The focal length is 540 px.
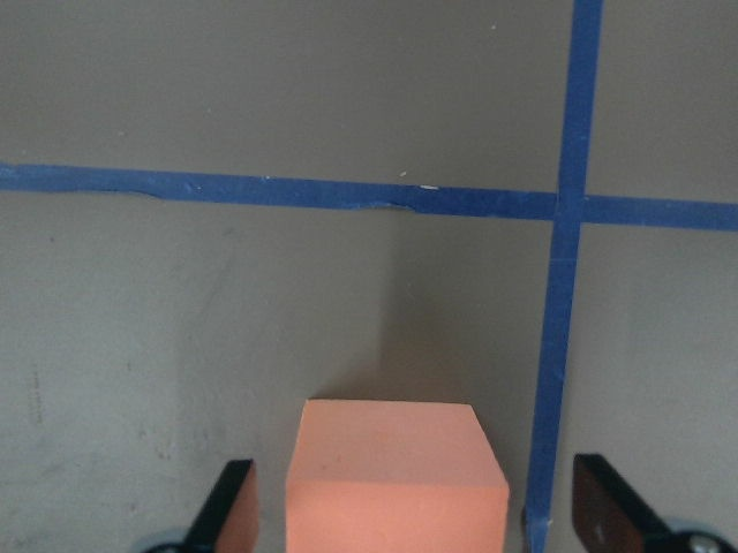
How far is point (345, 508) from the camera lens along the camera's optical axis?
0.145 m

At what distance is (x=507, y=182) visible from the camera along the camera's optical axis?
0.615 ft

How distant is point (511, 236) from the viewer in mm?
191

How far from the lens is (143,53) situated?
182 mm

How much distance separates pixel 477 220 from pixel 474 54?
5.6cm

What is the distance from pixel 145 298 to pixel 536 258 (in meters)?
0.142

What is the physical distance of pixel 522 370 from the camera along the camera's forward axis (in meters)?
0.198

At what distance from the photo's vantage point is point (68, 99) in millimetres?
184

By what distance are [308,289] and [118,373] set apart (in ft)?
0.257

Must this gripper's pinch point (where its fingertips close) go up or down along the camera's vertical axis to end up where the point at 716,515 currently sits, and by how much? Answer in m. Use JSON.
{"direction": "down", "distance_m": 0.035}

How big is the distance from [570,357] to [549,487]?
0.171ft

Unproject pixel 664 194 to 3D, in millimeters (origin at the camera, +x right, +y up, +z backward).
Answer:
(104, 30, -188)

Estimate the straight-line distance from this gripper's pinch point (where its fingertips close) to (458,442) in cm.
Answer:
1.8

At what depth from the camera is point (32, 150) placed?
0.187 metres

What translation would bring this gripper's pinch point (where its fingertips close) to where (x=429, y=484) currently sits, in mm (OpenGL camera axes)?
(4, 2, 15)

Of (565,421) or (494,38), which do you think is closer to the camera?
(494,38)

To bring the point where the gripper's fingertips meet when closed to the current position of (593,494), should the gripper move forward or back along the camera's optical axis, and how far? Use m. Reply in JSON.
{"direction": "back", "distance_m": 0.028}

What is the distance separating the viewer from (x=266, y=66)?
0.182m

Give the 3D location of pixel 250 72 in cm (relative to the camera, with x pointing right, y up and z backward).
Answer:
(-4.1, 7.1, -18.3)

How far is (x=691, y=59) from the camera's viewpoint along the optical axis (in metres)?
0.181

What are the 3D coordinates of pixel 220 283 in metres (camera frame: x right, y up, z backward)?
(-0.054, -0.002, -0.194)

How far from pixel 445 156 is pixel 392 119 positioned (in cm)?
2.2

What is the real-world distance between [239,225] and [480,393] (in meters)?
0.108
